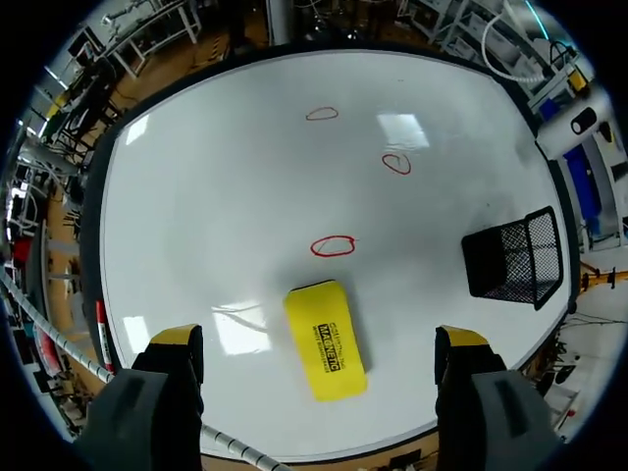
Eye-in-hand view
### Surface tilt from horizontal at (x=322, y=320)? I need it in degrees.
approximately 2 deg

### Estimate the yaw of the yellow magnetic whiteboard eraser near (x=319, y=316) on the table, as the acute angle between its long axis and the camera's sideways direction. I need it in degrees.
approximately 76 deg

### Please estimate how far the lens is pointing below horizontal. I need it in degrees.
approximately 80 deg

